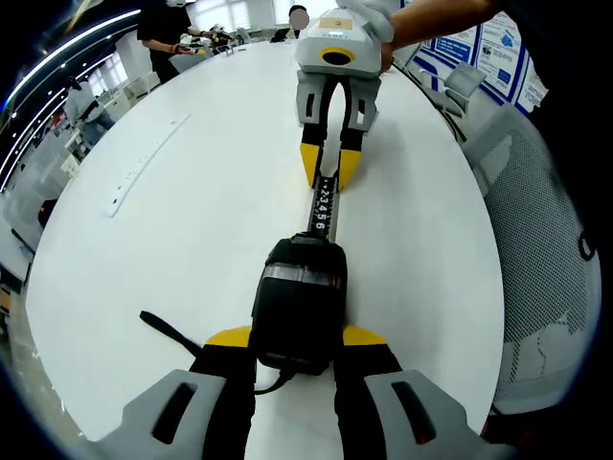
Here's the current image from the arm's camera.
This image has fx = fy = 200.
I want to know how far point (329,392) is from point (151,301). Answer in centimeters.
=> 20.9
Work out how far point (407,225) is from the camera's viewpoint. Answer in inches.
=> 8.2
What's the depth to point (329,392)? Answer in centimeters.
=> 13.3
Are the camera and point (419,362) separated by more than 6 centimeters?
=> Yes
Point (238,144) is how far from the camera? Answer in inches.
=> 11.5
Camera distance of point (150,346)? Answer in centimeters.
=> 15.1
